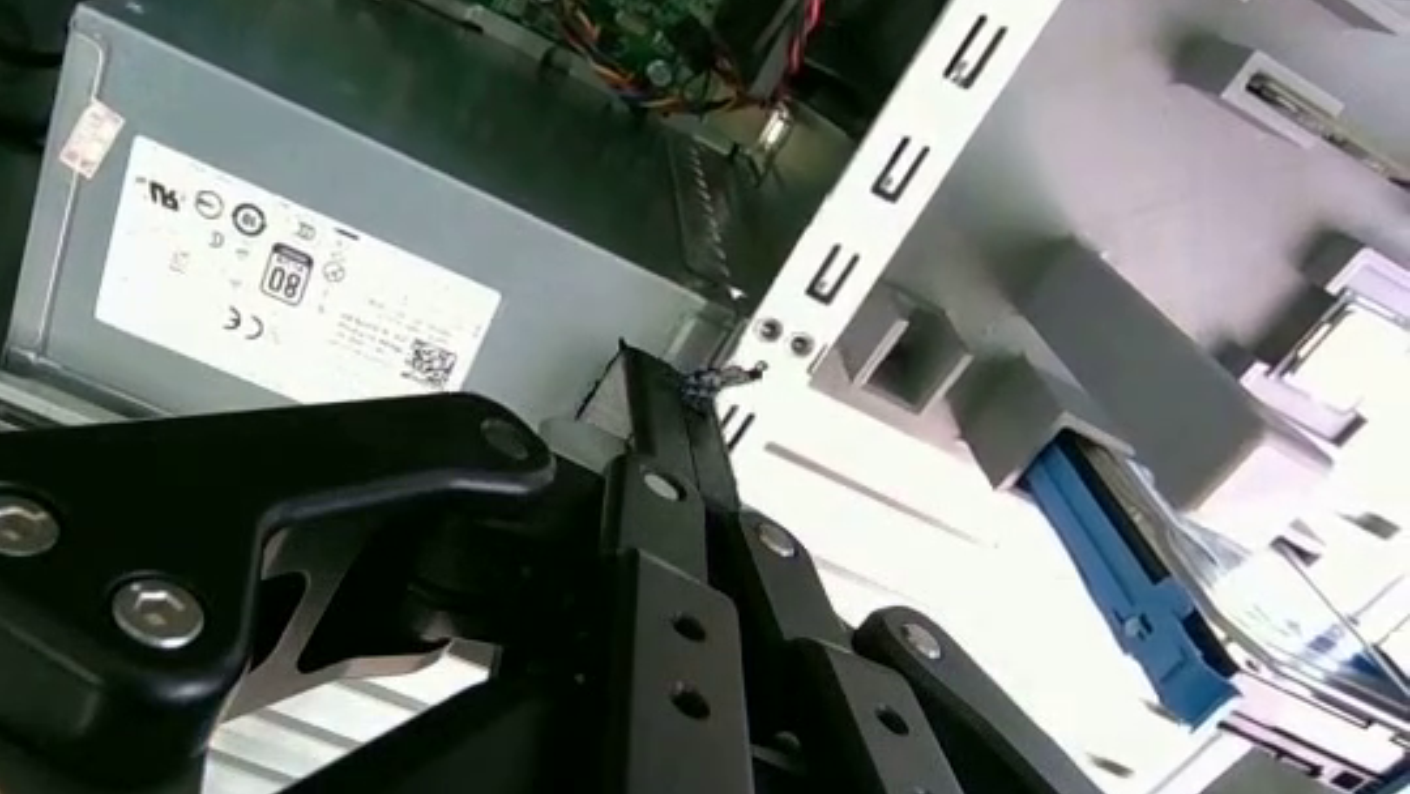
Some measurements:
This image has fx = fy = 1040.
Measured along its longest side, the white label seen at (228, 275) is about 77 millimeters.
